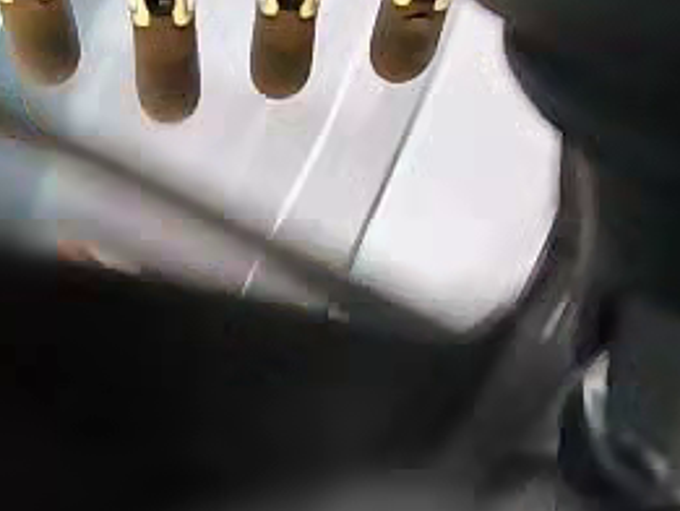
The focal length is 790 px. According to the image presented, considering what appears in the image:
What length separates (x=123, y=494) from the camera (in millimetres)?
121

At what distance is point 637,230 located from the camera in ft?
0.267

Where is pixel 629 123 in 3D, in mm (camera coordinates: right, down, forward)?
(25, -12, 71)

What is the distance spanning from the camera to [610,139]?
2.89 inches

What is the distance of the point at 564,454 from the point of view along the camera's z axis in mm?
119

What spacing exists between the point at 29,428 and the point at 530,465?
0.138 meters

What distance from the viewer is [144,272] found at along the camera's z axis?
16.7 centimetres

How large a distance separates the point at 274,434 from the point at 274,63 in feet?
0.227

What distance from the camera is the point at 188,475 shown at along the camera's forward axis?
129 mm

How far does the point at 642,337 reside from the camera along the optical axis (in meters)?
0.092

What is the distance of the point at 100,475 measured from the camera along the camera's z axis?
0.399 feet

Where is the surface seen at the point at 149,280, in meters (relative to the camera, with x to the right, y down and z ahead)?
(-0.041, 0.005, 0.163)

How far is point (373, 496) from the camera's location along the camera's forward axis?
148 millimetres

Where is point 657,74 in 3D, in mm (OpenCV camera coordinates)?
(25, -14, 65)
